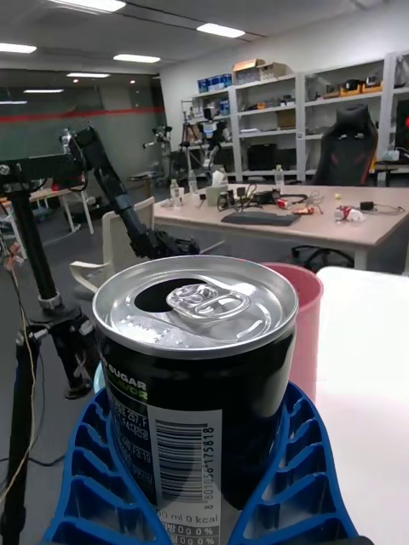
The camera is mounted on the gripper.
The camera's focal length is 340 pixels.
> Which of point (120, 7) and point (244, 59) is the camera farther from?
point (244, 59)
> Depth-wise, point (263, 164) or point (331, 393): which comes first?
point (331, 393)
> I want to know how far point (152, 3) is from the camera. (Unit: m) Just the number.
4.67
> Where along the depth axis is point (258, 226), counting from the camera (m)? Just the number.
1.80
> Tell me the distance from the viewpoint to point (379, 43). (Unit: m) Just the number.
5.56
